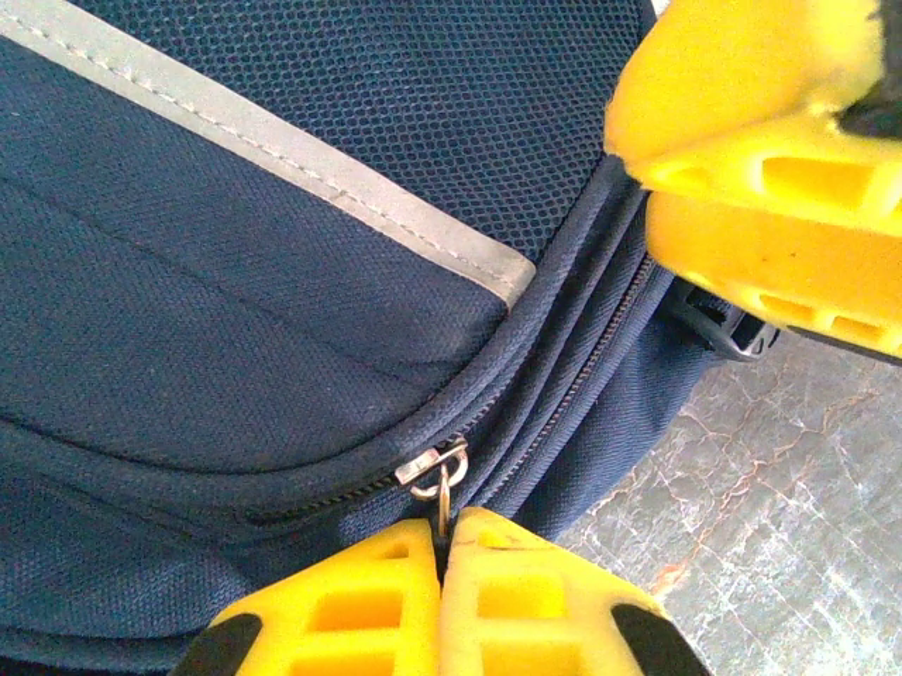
finger alignment to the bag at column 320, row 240 (metres) ... 0.02 left, 0.04 up
the bag depth value (metres) ... 0.10
